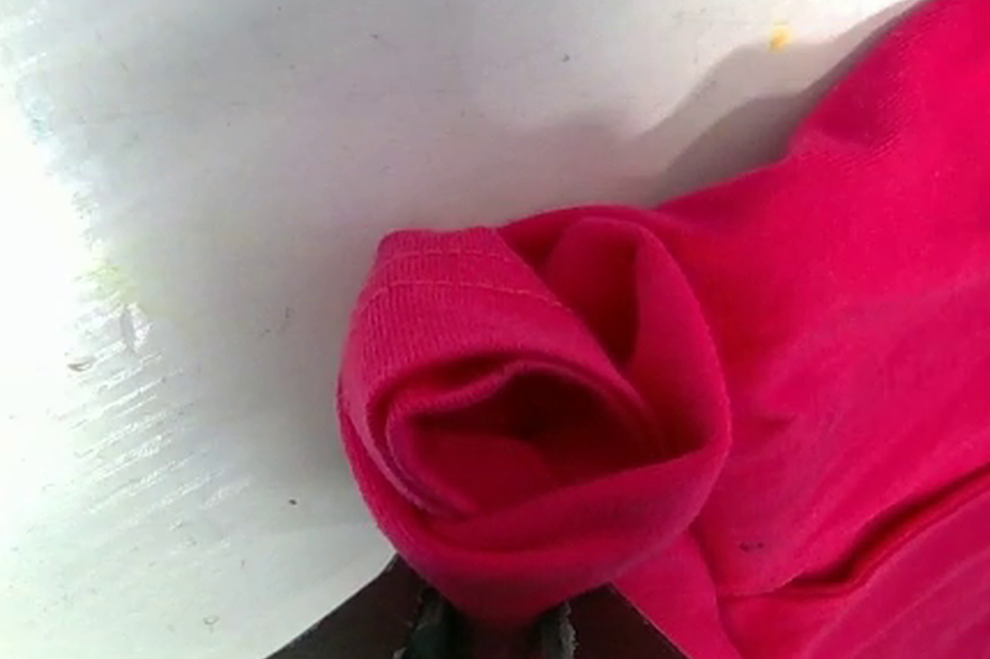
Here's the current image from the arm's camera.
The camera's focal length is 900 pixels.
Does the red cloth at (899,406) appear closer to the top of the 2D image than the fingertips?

Yes

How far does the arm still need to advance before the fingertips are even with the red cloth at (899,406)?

Roughly 23 mm

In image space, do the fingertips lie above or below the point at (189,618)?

Above

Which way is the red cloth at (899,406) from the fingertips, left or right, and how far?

68 mm right

